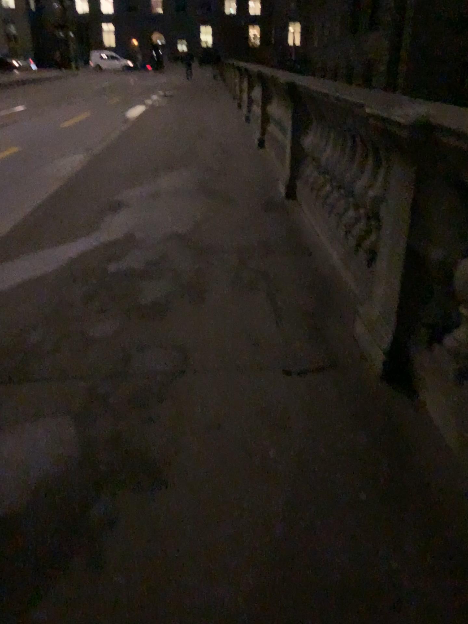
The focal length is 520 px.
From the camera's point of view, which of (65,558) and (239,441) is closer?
(65,558)

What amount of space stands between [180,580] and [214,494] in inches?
12.4

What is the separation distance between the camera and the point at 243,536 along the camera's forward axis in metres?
1.54

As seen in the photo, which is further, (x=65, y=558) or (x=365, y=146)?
(x=365, y=146)

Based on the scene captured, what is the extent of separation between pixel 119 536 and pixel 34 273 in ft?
7.70

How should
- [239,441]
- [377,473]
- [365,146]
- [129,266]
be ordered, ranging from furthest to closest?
[129,266]
[365,146]
[239,441]
[377,473]

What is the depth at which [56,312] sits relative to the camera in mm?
2932

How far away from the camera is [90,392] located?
221 cm

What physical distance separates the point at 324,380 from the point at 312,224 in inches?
79.5

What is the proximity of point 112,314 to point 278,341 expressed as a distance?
95cm

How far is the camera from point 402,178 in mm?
2027

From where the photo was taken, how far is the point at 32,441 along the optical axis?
6.36 feet

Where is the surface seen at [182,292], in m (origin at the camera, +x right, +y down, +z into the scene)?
(-0.30, -0.08, 3.12)

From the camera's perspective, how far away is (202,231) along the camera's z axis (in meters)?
4.15

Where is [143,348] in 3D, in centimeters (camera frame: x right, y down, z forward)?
(-43, 21, 254)

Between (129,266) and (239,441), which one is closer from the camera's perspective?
(239,441)

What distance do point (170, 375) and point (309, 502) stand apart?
2.98 ft

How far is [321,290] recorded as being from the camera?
122 inches

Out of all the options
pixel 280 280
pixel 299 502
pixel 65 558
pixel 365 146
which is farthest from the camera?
pixel 280 280

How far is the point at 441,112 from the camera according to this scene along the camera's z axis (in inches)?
71.5

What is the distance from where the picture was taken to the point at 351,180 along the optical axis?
3309 millimetres

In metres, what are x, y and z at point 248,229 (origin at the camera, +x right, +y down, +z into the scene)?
(0.13, -0.61, 4.19)

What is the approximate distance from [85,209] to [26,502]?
3567 millimetres
